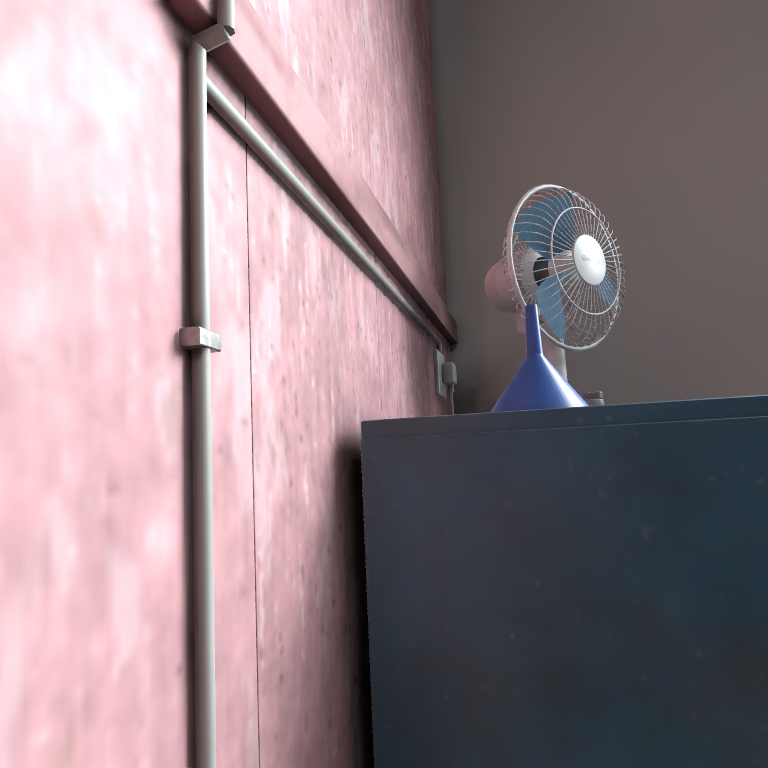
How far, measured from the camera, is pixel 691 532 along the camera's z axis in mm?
510

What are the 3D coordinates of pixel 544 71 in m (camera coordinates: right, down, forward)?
(0.352, -0.686, 1.423)

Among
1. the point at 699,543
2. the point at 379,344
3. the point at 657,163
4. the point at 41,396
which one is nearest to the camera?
the point at 41,396

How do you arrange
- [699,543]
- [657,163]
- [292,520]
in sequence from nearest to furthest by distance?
[292,520] < [699,543] < [657,163]

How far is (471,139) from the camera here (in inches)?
56.93

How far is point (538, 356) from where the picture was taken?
65.2cm

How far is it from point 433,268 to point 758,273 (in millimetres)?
642

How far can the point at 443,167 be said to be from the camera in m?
1.454

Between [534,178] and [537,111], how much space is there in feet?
0.499

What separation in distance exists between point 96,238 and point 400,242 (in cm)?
60.3

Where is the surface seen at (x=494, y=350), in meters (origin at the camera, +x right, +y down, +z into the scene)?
(0.236, -0.071, 1.382)

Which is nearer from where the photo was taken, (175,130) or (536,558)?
(175,130)

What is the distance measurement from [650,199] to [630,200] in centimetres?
3.9

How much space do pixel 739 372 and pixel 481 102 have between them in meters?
0.793

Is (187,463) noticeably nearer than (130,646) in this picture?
No

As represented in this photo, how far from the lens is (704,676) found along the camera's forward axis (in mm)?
497

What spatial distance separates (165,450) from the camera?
0.317 metres

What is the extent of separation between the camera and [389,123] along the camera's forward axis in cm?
93.2

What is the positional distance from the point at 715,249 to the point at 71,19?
1304 mm

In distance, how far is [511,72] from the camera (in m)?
1.441

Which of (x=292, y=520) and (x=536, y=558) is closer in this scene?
(x=292, y=520)

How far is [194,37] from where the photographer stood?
0.363m

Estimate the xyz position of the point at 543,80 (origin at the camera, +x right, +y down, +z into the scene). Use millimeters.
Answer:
(350, -665, 1422)
